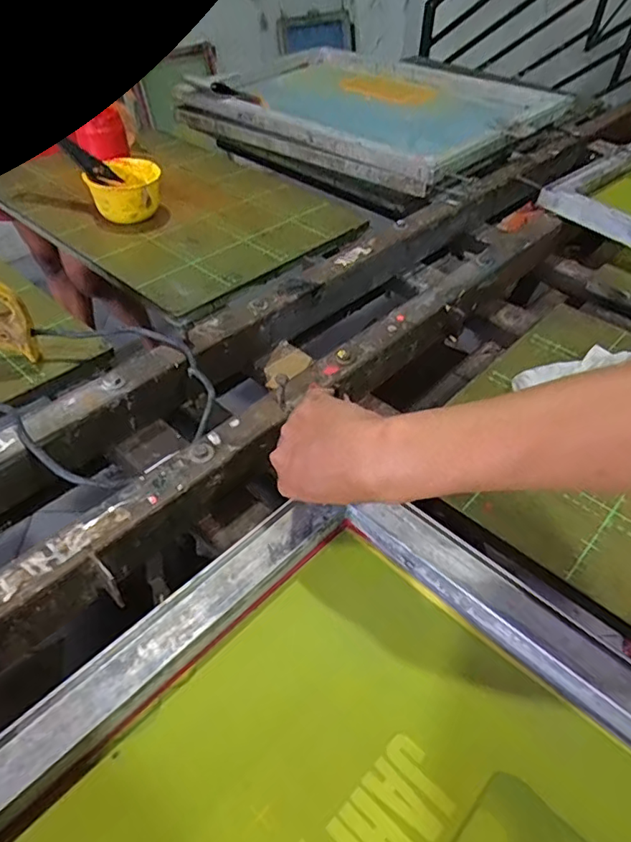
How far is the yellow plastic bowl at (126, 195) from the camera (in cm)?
87.9
